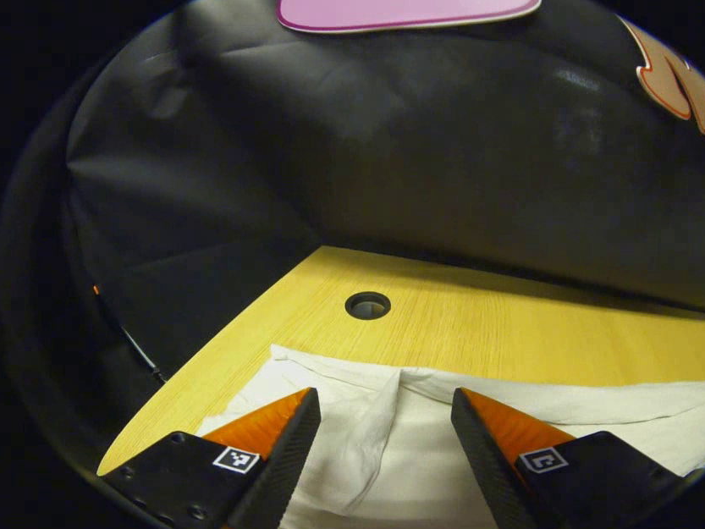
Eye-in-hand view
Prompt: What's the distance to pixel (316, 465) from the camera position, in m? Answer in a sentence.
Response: The distance between the lens and pixel (316, 465) is 0.142 metres.

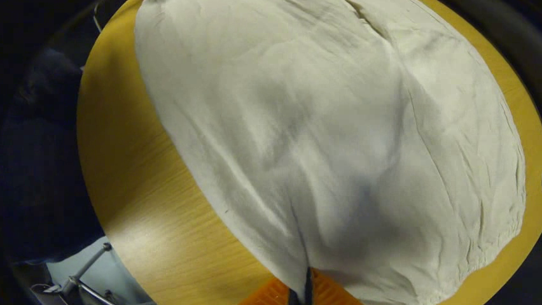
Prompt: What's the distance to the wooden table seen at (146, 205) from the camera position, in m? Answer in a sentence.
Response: The distance between the lens and the wooden table seen at (146, 205) is 0.126 metres.

